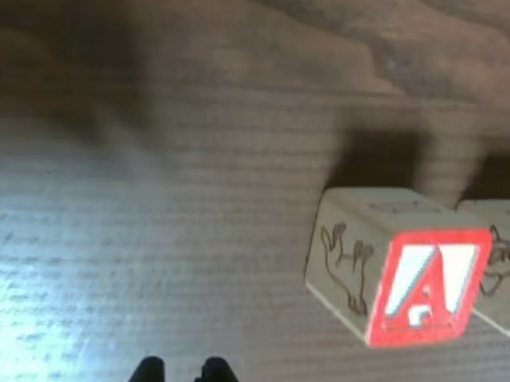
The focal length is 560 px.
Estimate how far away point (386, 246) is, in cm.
12.4
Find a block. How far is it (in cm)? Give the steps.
Location: (399, 251)
Endpoints: (311, 248), (476, 289)
Apparent size = sqrt((476 - 311)^2 + (289 - 248)^2) = 170 px
True size: about 4.1 cm
Depth = focal length * true size / apparent size = 560 * 4.1 / 170 = 13.5 cm
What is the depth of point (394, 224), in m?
0.128
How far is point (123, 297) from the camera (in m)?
0.140
